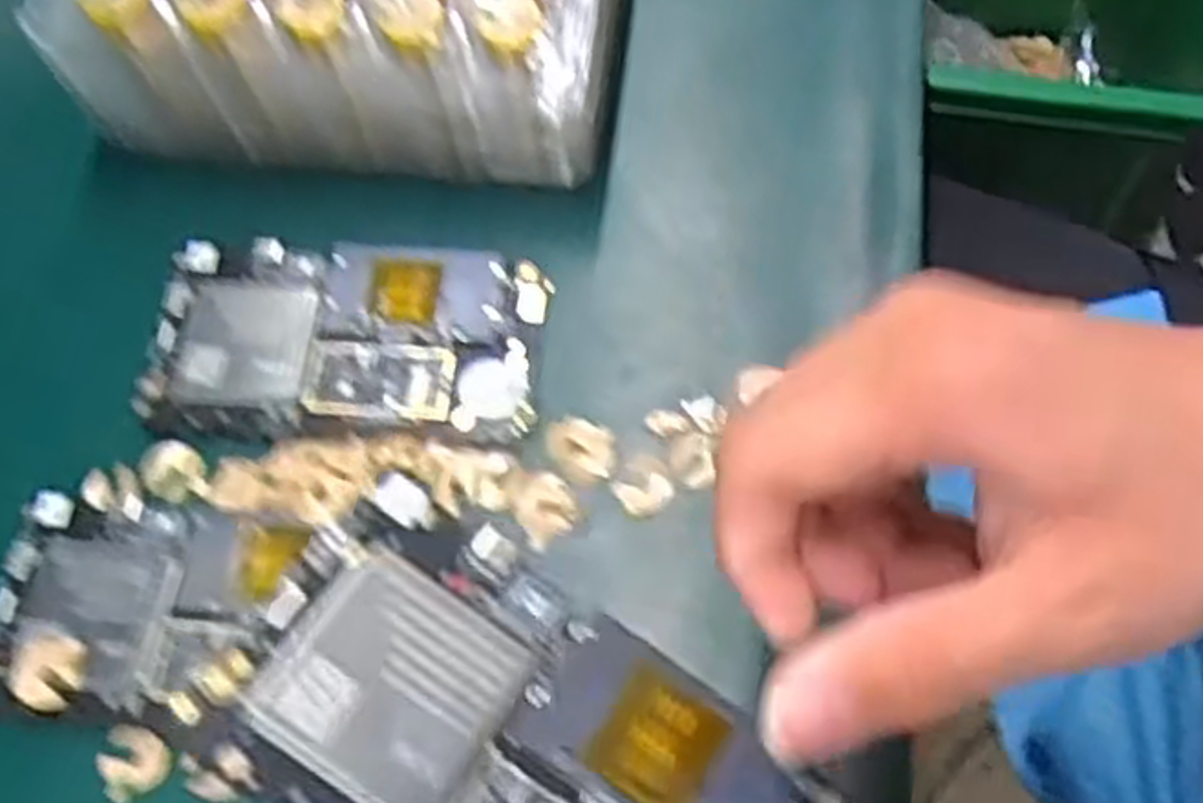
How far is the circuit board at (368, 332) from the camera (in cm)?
40.6
